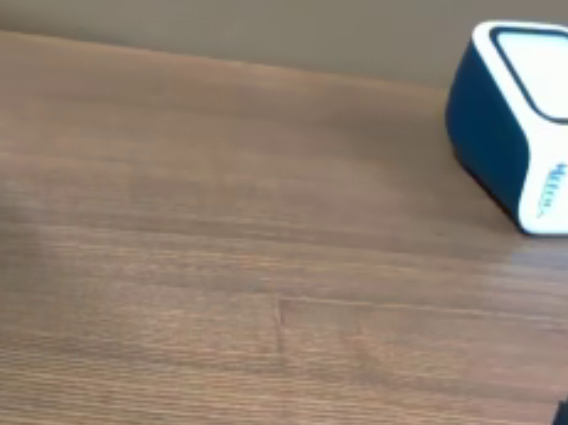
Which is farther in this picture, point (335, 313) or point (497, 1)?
point (497, 1)

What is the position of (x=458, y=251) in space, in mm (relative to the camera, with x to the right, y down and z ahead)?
(93, 20, 461)

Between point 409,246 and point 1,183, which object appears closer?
point 1,183

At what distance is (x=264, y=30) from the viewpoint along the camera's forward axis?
2.016ft

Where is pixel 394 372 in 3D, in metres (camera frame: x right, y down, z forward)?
(0.047, 0.070, 0.370)

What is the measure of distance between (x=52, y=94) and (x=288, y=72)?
0.630 feet

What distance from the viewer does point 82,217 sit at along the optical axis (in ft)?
1.35

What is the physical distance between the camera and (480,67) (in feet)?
1.65

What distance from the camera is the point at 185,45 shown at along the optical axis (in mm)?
615

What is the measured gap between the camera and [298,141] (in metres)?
0.53

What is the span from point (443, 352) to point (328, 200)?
12.4 cm

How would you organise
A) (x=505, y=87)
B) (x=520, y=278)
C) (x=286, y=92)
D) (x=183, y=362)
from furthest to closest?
1. (x=286, y=92)
2. (x=505, y=87)
3. (x=520, y=278)
4. (x=183, y=362)

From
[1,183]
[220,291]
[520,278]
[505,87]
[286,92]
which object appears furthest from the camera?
[286,92]

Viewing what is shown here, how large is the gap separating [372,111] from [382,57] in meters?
0.07

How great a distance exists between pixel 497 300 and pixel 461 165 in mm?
140

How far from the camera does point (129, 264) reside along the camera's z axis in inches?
15.28

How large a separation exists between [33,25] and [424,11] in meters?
0.30

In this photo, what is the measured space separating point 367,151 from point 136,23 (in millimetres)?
206

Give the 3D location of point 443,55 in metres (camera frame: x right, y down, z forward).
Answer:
(0.123, -0.124, 0.643)

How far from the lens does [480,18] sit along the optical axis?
24.66 inches

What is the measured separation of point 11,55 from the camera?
55.2 cm

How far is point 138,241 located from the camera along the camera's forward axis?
1.328 feet
